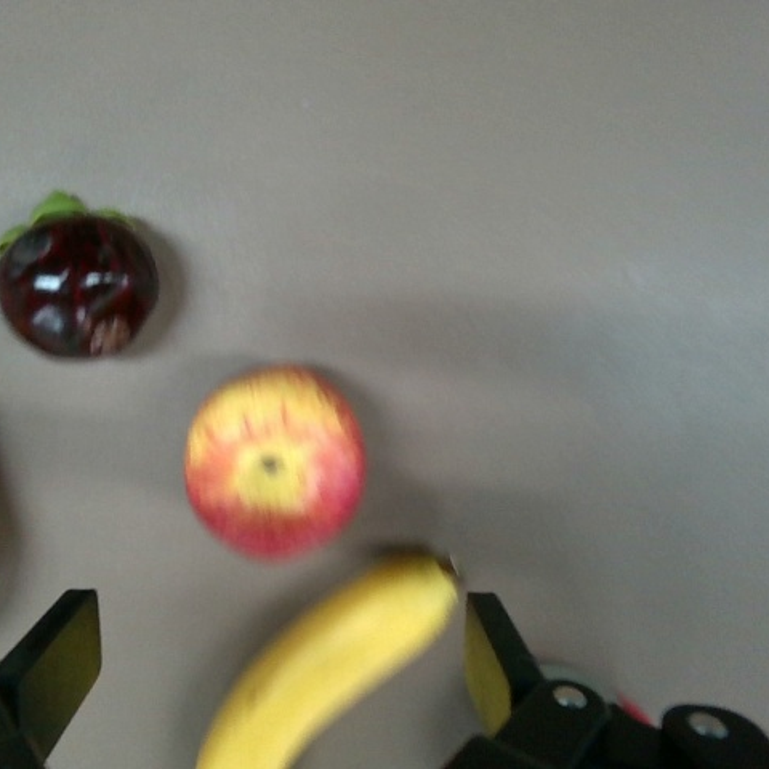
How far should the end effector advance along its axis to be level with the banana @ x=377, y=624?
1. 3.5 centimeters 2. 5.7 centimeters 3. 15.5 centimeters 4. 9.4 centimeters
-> 4
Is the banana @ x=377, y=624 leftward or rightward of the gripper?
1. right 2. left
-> 1
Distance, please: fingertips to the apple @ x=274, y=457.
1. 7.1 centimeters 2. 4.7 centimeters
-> 1
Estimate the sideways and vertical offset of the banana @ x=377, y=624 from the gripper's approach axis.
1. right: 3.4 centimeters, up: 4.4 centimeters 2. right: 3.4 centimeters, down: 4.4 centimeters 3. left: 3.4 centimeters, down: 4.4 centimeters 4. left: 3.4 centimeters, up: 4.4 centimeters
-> 2
